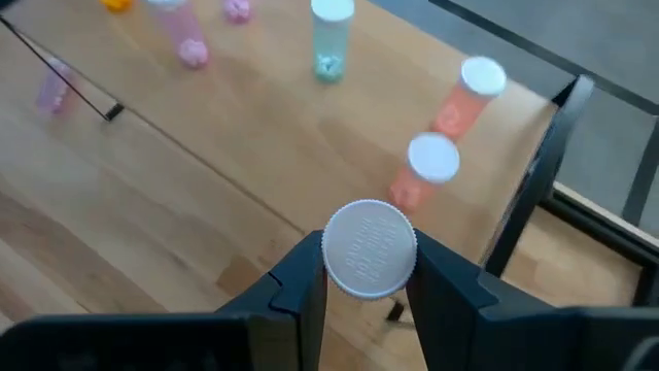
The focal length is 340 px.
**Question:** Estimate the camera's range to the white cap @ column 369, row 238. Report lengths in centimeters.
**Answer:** The camera is 8.7 cm from the white cap @ column 369, row 238.

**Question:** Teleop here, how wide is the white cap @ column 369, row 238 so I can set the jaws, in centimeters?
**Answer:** 2.5 cm

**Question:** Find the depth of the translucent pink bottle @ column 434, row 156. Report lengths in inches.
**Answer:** Close to 6.6 in.

